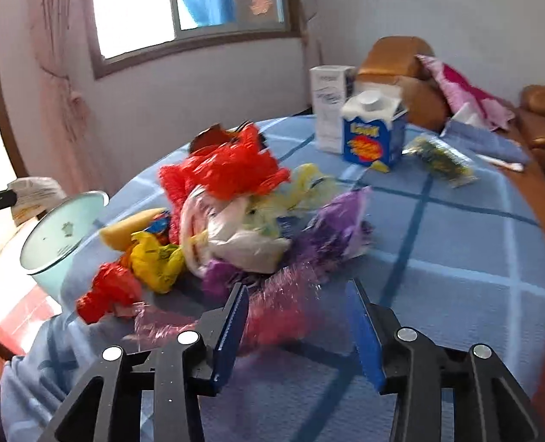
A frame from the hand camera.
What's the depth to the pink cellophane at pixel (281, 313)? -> 5.9 inches.
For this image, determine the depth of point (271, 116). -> 83.5 inches.
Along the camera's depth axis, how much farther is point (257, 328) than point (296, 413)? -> 1.3 inches.
